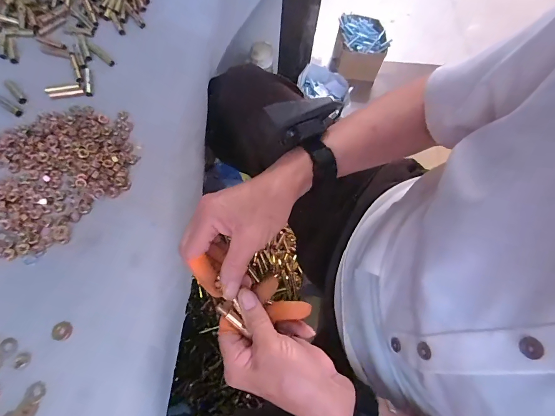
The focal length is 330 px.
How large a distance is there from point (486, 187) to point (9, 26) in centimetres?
63.9

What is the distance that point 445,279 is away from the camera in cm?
25.1

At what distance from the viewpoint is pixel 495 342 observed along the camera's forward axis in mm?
220

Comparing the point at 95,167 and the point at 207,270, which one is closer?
the point at 207,270

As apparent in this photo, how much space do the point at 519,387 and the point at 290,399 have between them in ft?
0.51

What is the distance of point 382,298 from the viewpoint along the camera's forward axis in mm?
342

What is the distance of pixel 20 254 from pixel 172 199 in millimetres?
169

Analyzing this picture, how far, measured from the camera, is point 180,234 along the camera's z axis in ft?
1.27

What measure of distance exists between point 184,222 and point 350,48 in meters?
0.91

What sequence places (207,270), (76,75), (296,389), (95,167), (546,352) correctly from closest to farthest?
(546,352) < (296,389) < (207,270) < (95,167) < (76,75)

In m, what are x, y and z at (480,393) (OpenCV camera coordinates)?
(0.133, 0.122, 0.219)

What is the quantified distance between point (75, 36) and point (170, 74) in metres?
0.14

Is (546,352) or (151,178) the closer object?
(546,352)

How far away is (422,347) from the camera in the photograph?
25.8 centimetres

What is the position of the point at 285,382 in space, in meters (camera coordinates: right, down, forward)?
(0.006, 0.141, 0.268)

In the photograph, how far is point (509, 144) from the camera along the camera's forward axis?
21.2 centimetres

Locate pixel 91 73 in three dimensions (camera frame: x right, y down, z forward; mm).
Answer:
(-257, -185, 456)

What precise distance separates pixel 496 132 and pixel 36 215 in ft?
1.47

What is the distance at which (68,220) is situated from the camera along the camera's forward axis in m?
0.37

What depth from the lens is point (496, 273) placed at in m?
0.22

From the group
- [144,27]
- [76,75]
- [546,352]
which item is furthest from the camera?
[144,27]

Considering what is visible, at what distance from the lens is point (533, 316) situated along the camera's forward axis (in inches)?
8.11
